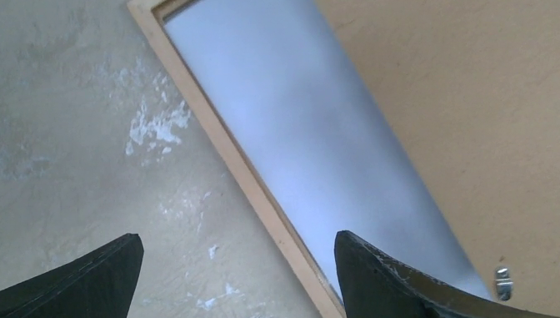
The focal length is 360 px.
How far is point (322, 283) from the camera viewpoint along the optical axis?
0.319 meters

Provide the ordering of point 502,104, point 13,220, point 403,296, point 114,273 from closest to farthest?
point 403,296
point 114,273
point 502,104
point 13,220

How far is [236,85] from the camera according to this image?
0.310 meters

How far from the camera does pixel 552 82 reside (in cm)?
20.7

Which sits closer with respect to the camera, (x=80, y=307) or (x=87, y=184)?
(x=80, y=307)

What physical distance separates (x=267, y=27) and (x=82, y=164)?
201 mm

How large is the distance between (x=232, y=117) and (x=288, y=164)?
2.53 inches

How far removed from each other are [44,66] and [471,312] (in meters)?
0.351

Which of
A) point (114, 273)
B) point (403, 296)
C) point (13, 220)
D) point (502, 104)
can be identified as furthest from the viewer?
point (13, 220)

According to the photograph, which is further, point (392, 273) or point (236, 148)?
point (236, 148)

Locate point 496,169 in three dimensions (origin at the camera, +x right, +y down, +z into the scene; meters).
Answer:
(0.125, 0.006, 0.215)

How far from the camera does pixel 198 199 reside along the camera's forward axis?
0.313m

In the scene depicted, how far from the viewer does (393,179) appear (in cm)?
32.6

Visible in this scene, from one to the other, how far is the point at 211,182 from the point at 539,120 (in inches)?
9.24

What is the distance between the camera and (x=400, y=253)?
327 mm

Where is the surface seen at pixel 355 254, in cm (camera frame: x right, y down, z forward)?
(2.5, 3.2, 11.9)

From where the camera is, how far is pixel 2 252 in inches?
11.71

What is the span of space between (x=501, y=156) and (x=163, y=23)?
0.879ft

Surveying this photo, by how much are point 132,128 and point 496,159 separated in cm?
27.2

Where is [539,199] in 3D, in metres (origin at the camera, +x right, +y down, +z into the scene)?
(0.149, 0.024, 0.214)

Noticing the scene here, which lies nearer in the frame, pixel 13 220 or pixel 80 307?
pixel 80 307

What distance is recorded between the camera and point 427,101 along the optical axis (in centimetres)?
21.6

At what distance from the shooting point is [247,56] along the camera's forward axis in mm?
312
